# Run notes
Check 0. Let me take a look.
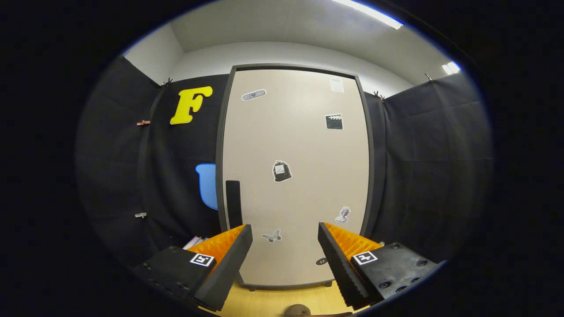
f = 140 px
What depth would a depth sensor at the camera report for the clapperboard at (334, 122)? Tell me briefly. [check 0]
Estimated at 0.313 meters.

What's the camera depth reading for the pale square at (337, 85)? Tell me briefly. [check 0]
0.319 meters from the camera.

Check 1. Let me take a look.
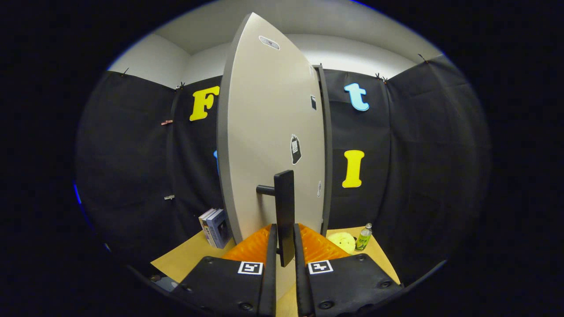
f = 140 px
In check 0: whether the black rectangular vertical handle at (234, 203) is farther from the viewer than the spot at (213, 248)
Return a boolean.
true

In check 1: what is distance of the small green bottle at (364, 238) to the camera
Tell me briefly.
0.555 meters or so.

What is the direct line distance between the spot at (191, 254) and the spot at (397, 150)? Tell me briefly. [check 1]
About 1.516 meters.

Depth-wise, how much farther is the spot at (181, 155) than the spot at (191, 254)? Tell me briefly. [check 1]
Depth difference is 0.371 meters.

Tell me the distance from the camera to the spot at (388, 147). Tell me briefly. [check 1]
That's 0.871 meters.

